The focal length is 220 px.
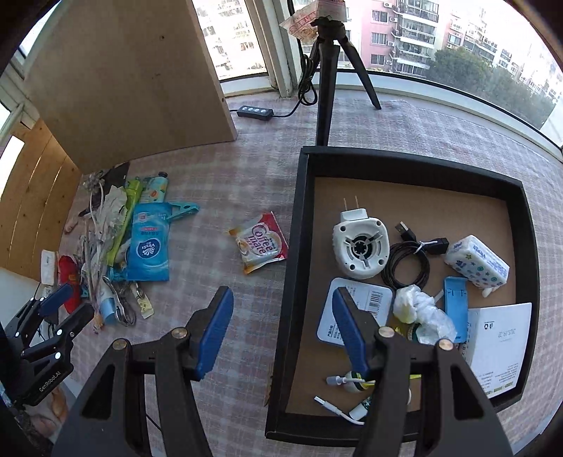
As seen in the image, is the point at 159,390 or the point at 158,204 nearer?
the point at 159,390

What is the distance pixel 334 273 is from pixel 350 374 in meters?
0.113

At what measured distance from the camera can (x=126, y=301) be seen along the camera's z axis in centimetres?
24.8

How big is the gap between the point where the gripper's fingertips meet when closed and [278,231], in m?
0.123

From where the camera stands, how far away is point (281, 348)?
0.567ft

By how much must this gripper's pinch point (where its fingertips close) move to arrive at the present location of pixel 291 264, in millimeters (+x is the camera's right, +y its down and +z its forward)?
(7, -8, 67)

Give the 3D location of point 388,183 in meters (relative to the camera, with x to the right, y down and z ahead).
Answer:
(0.133, -0.062, 0.245)

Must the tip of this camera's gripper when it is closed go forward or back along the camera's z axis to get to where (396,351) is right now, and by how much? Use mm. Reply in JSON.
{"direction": "back", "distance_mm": 70}

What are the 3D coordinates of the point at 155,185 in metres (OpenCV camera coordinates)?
(-0.201, -0.075, 0.295)

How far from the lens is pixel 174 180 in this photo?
0.980ft

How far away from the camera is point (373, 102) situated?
0.281 meters

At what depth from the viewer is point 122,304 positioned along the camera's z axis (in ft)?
0.812

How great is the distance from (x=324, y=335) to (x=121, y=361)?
17.7cm

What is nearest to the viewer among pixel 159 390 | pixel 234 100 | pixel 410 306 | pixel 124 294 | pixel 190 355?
pixel 159 390

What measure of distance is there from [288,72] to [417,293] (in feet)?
1.356

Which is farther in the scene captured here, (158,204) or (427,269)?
(158,204)

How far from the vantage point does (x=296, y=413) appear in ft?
0.602

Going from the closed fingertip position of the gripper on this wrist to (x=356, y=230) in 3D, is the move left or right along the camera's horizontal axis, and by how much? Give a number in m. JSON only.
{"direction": "right", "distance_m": 0.067}

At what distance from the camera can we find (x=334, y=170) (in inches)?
9.87

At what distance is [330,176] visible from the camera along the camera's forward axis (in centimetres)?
25.9

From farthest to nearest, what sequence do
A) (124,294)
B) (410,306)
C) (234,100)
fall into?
(234,100) → (124,294) → (410,306)

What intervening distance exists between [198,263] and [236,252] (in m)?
0.052

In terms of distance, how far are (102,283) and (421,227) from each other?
0.481 m

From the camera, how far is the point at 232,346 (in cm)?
22.1

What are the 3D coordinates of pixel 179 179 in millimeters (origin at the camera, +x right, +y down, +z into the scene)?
(-156, -82, 297)

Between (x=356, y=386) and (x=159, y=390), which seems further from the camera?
(x=356, y=386)

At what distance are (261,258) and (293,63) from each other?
370mm
